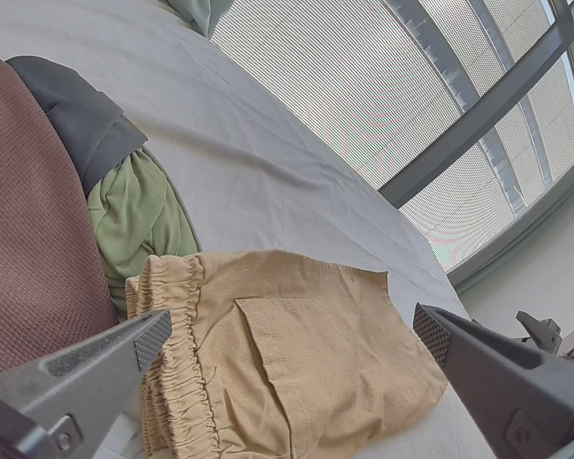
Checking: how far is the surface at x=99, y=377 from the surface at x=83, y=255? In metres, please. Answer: 0.119
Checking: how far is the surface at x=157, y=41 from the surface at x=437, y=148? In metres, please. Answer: 1.419
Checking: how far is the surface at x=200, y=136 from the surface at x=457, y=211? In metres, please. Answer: 1.682
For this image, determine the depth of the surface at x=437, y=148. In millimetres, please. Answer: 1283
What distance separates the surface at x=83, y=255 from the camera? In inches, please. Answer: 5.5
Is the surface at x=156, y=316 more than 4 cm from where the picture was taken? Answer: Yes.
